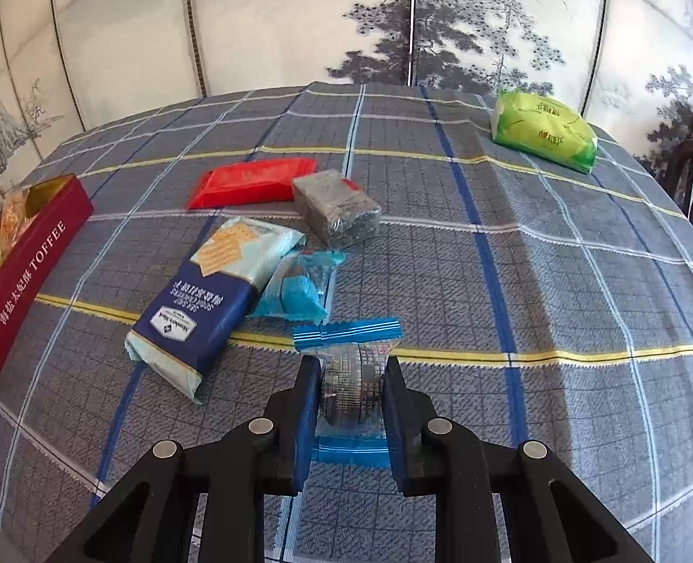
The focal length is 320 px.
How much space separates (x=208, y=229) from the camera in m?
0.231

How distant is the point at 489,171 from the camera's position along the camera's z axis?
272 mm

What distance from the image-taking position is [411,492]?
0.204 ft

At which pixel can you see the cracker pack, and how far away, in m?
(215, 295), 0.169 m

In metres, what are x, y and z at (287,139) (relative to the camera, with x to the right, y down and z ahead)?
(-0.068, -0.162, 0.333)

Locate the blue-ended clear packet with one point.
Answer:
[352,382]

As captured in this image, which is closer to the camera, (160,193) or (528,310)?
(528,310)

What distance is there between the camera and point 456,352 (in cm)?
16.0

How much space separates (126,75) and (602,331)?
105.9 centimetres

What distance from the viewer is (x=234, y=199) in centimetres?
24.7

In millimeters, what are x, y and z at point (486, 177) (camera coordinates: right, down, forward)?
(131, -98, 268)

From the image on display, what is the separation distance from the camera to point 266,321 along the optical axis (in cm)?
17.6

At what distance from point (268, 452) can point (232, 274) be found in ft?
0.422

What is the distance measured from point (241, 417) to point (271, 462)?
84mm

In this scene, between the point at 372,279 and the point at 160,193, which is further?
the point at 160,193

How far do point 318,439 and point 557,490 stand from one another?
0.084 meters

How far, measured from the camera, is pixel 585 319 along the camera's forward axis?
0.168 meters

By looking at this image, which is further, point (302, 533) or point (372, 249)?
point (372, 249)

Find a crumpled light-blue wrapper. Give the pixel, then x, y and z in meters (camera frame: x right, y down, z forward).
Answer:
(297, 287), at (-0.025, 0.003, 0.162)

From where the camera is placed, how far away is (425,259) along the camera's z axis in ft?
0.675

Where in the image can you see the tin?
(21,269)
